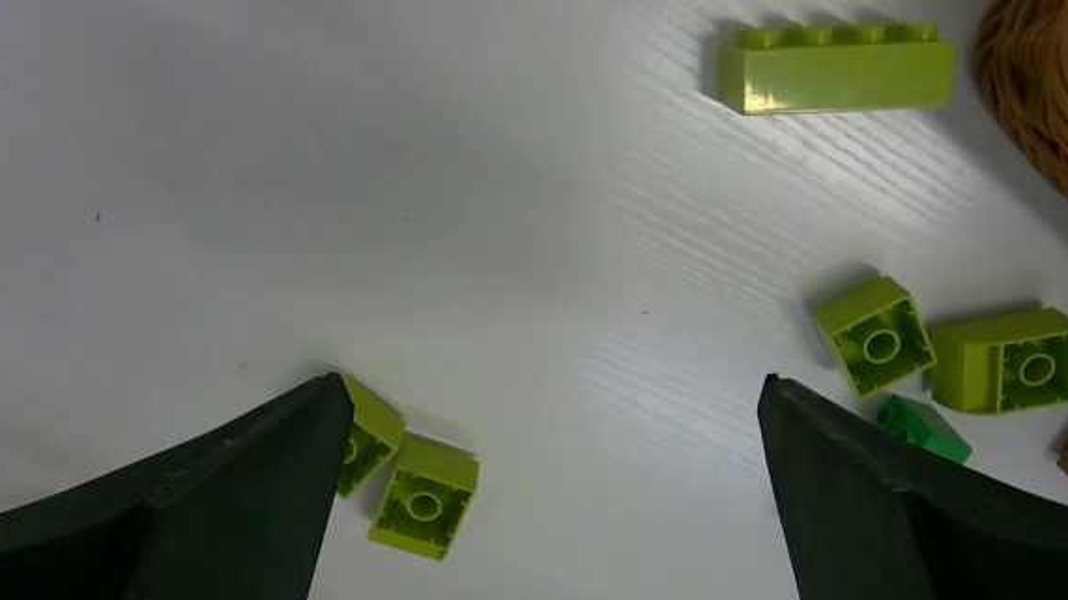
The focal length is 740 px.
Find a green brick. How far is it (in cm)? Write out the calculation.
Position in the image: (853, 66)
Endpoints: (721, 73), (955, 64)
Size in pixels = √((955 − 721)² + (73 − 64)²) = 234 px
Real size ≈ 6.8 cm
Distance from the camera = focal length × real size / size in pixels = 740 × 6.8 / 234 = 21.5 cm
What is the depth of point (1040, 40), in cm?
20.8
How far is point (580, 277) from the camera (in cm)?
26.6
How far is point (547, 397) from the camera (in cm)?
28.3
